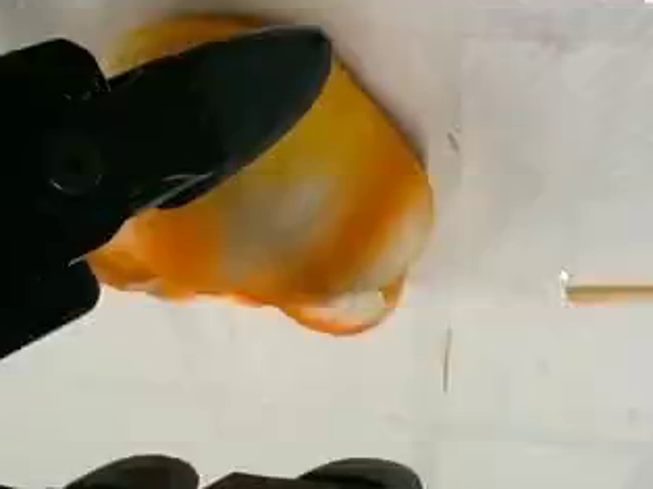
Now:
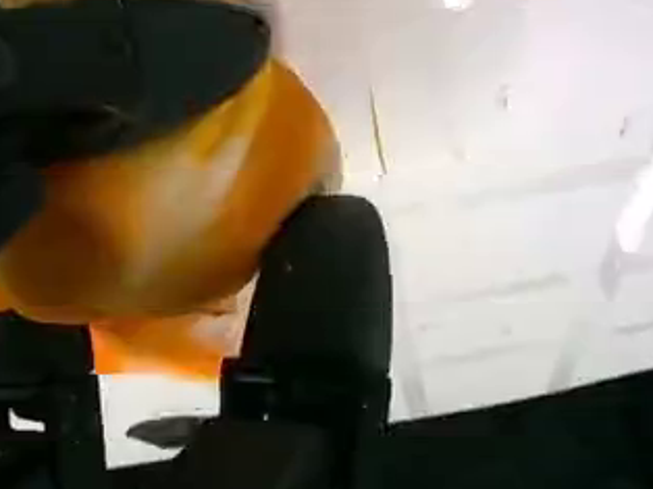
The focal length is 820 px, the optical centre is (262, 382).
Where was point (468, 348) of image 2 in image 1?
out of view
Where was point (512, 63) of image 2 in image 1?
[556, 343]
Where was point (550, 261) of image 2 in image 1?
out of view
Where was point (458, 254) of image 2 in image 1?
[486, 477]
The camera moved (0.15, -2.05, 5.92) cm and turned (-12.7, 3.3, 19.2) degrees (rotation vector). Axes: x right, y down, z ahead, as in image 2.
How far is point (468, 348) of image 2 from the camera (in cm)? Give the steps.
Same point in image 1: out of view, so can't triangulate
Estimated depth: about 37.5 cm
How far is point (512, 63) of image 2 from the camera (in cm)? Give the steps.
Same point in image 1: (556, 343)
Lens distortion: small
Without the rotation = (556, 343) rotated by (12.7, -3.3, -19.2) degrees = (457, 70)
Parallax in x = 457 - 512 = -55 px
Pixels from centre = 457 - 262 = 195 px
Depth = (focal length * move right - pixels from centre * move ahead) / parallax = (820 * 0.15 - 195 * 5.92) / (-55) = (123 - 1154.4) / (-55) = -1031.4 / (-55) = 18.8 cm
